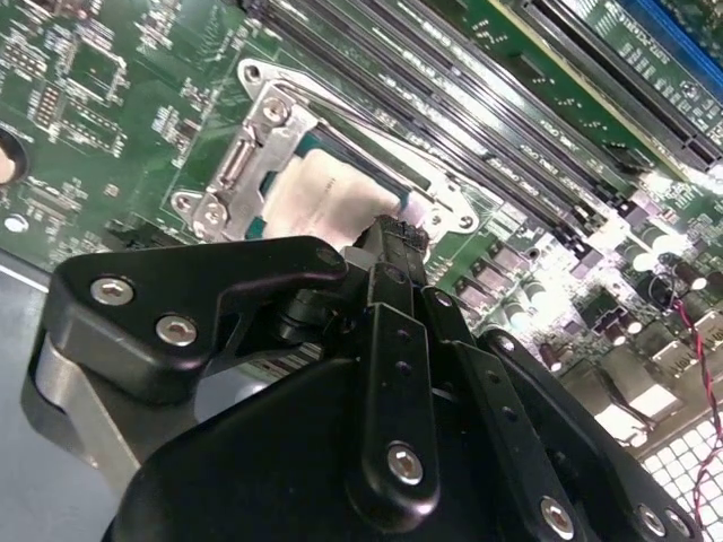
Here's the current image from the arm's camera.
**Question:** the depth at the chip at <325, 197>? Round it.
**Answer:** That's 16 cm.

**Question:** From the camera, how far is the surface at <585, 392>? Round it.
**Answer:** It's roughly 20 cm from the lens.

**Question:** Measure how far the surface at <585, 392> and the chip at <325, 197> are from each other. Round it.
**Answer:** It's about 14 cm.

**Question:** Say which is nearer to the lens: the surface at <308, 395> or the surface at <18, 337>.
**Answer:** That's the surface at <308, 395>.

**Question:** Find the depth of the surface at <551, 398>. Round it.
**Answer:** Close to 10 cm.

